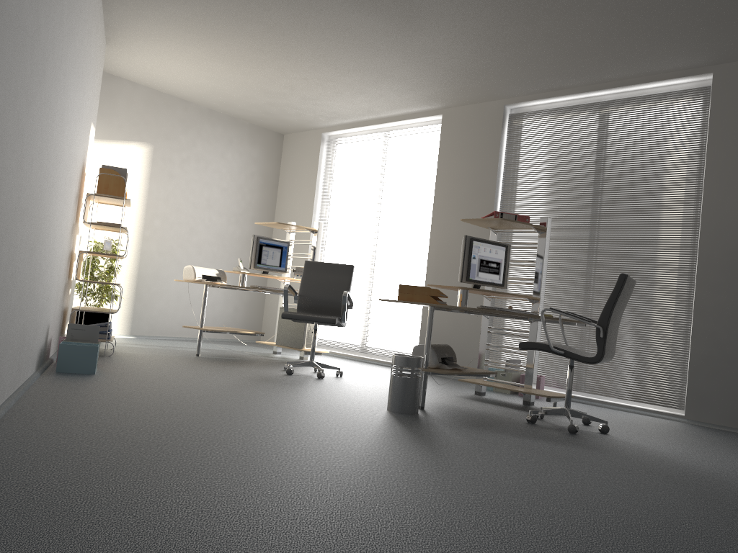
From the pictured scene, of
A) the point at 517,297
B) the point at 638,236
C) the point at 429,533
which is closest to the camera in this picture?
the point at 429,533

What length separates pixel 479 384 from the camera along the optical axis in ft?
17.3

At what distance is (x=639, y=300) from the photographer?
18.5 feet

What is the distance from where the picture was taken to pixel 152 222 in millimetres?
7737

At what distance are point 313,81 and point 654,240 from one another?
3.76m

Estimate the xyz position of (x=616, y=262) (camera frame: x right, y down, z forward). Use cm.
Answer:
(225, -13, 582)

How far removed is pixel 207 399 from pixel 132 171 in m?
4.52

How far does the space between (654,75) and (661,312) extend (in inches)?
83.1

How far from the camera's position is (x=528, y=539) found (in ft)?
6.48

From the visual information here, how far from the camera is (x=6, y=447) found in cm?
238

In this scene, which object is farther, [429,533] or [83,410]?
[83,410]

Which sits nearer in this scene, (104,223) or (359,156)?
(104,223)

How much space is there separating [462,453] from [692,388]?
3.02 metres

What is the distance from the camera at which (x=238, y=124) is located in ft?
28.1

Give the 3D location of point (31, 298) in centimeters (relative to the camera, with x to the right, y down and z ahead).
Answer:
(-185, 12, 350)

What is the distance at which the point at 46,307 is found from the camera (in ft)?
13.8

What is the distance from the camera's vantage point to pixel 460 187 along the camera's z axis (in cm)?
698

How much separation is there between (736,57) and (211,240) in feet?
20.0

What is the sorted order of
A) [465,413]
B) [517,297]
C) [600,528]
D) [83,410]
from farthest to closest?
[517,297], [465,413], [83,410], [600,528]

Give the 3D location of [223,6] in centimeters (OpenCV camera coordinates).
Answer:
(-119, -222, 524)

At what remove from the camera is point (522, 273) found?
6450mm

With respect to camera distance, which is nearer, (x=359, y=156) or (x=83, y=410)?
(x=83, y=410)

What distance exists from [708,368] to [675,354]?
0.96 ft
